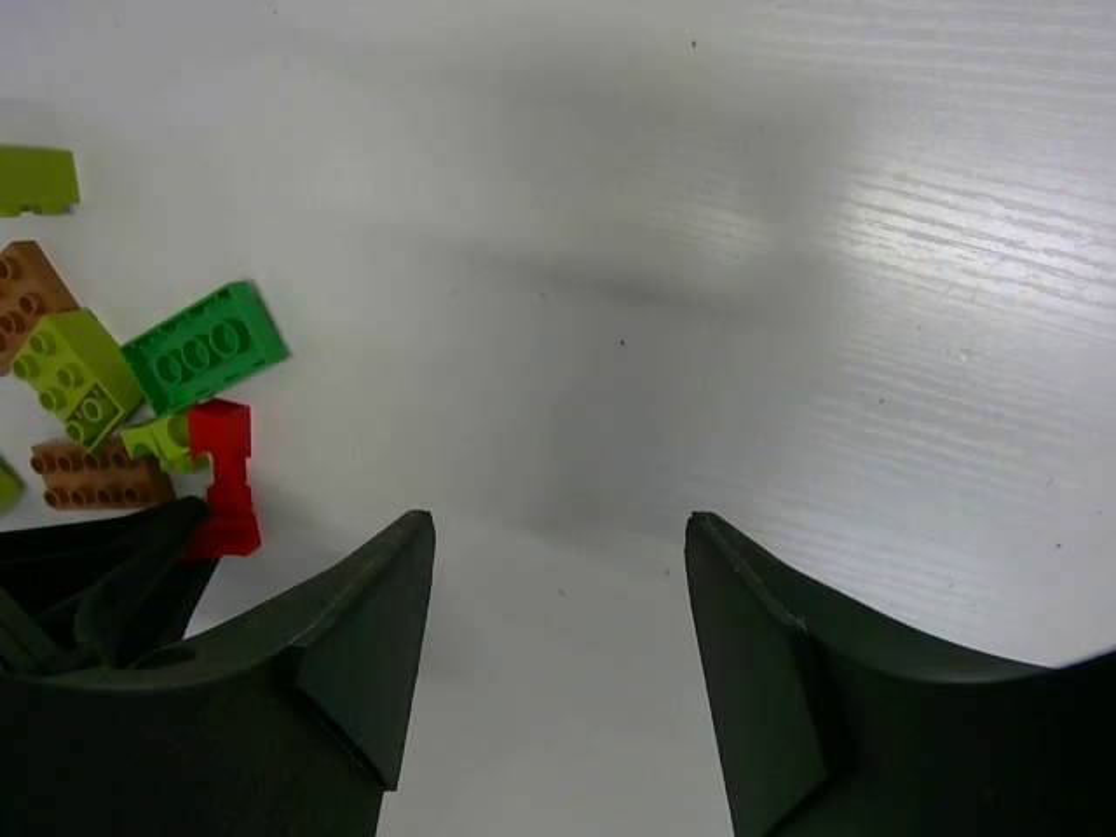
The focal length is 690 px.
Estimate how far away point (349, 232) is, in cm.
23.3
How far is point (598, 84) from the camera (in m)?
0.197
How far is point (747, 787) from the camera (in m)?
0.103
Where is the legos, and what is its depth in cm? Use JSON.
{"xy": [204, 347], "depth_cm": 25.2}
